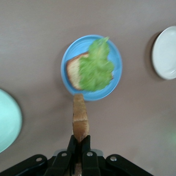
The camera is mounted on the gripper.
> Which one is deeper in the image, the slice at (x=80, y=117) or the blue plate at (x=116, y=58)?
The blue plate, by depth.
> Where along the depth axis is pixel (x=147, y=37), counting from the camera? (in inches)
20.2 in from the camera.
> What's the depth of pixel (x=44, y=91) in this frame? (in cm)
It's about 42.0 cm away.
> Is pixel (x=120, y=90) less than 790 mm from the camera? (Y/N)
Y.
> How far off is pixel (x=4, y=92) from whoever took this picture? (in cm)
Looks like 37.3 cm.
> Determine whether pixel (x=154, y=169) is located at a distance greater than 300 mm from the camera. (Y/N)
Y.
